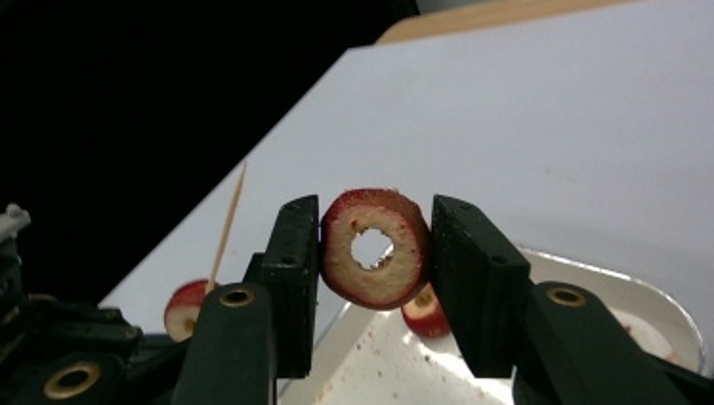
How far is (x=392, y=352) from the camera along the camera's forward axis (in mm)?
220

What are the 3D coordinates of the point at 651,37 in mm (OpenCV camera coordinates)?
(196, -110, 283)

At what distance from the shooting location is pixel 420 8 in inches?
70.66

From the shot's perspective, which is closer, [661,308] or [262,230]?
[661,308]

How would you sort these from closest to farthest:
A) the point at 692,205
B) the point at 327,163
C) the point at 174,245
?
the point at 692,205
the point at 327,163
the point at 174,245

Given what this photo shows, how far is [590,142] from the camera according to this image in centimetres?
25.0

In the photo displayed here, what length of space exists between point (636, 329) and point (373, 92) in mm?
354

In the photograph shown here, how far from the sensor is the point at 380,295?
84 millimetres

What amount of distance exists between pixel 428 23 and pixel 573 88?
1.041 ft

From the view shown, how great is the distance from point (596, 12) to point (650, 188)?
0.647ft

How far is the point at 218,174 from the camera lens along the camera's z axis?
1414 mm

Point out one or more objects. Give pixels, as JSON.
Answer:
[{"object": "skewer", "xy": [226, 226]}, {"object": "red cored fruit ring", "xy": [375, 251]}]

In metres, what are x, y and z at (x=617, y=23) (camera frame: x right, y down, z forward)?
(0.192, -0.132, 0.313)

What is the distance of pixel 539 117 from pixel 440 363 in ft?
0.598

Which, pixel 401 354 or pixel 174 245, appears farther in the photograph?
pixel 174 245

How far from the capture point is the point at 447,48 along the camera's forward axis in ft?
1.435

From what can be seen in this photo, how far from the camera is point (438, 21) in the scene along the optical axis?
54.3 centimetres

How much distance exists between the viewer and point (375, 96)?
1.488ft
